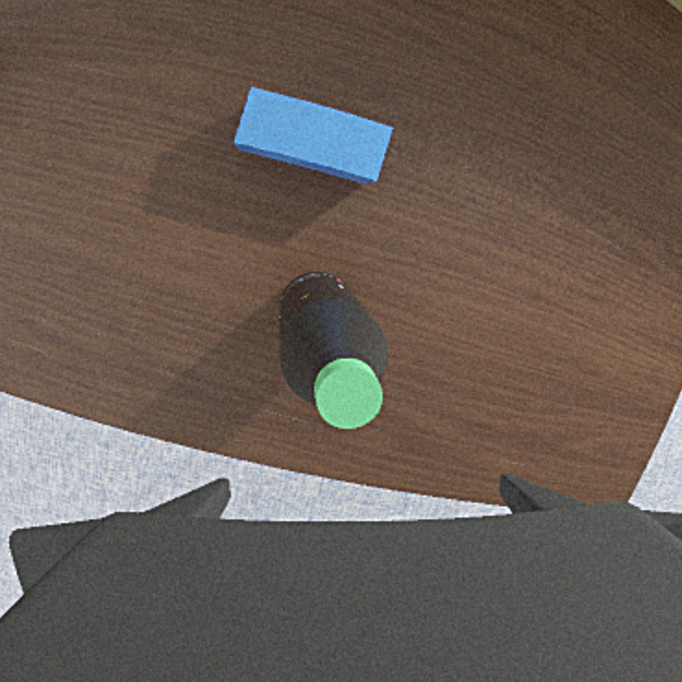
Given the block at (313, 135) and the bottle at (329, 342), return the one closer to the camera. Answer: the bottle
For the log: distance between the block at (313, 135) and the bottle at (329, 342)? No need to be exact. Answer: 16cm
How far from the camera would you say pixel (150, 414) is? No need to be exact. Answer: 41cm
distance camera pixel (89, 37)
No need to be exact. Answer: 32cm
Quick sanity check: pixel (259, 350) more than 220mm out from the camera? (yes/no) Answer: yes
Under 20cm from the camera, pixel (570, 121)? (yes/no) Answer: no
